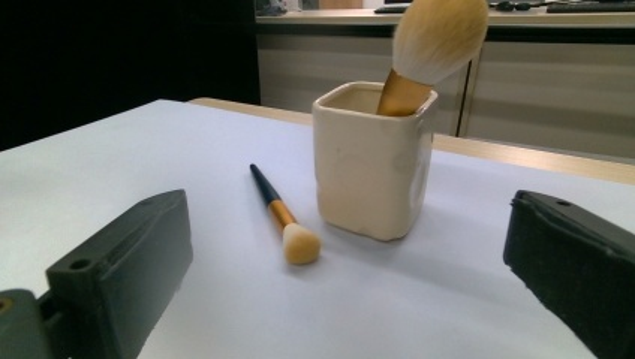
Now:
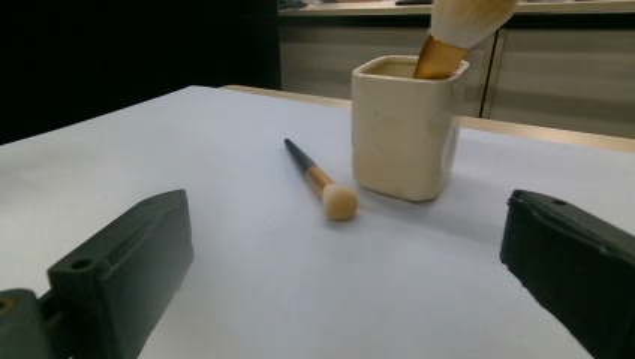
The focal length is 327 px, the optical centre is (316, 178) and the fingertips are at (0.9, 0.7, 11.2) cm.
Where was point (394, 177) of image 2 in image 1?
[360, 215]
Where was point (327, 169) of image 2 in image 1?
[291, 202]
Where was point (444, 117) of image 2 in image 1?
[410, 156]
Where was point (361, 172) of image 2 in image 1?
[326, 209]
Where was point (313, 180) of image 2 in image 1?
[275, 216]
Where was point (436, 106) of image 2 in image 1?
[402, 145]
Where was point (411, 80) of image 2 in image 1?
[373, 116]
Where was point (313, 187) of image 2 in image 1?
[275, 224]
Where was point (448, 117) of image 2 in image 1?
[415, 155]
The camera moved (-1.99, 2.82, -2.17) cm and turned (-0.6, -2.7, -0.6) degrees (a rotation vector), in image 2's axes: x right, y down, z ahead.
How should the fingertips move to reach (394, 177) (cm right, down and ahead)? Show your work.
Match in image 1: (360, 215)
Lens distortion: small
With the camera's turn undone = (360, 215) rotated by (0.6, 2.7, 0.6) degrees = (375, 212)
Parallax in y = 212 − 177 = 35 px
Pixels from centre = 212 − 178 = 34 px
Depth = (focal length × move down − pixels from centre × move ahead) / parallax = (327 × 2.82 − 34 × (-2.17)) / 35 = (922.14 − (-73.78)) / 35 = 995.92 / 35 = 28.5 cm
Right of the camera = (x − centre x) × depth / focal length = (394 − 316) × 28.5 / 327 = 6.8 cm
Down from the camera = (y − centre y) × depth / focal length = (177 − 178) × 28.5 / 327 = -0.1 cm
Offset = (right, down, depth) − fingertips = (6.8, -0.1, 28.5) − (0.9, 0.7, 11.2) = (5.9, -0.8, 17.3) cm
If I closed now, would that point be between the fingertips? no
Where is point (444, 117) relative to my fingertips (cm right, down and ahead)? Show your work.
Match in image 1: (410, 156)
Lens distortion: small
With the camera's turn undone = (410, 156) rotated by (0.6, 2.7, 0.6) degrees = (427, 153)
Parallax in y = 153 − 117 = 36 px
Pixels from centre = 153 − 178 = -25 px
Depth = (focal length × move down − pixels from centre × move ahead) / parallax = (327 × 2.82 − (-25) × (-2.17)) / 36 = (922.14 − 54.25) / 36 = 867.89 / 36 = 24.1 cm
Right of the camera = (x − centre x) × depth / focal length = (444 − 316) × 24.1 / 327 = 9.4 cm
Down from the camera = (y − centre y) × depth / focal length = (117 − 178) × 24.1 / 327 = -4.5 cm
Offset = (right, down, depth) − fingertips = (9.4, -4.5, 24.1) − (0.9, 0.7, 11.2) = (8.5, -5.2, 12.9) cm
If I closed now, would that point be between the fingertips? no
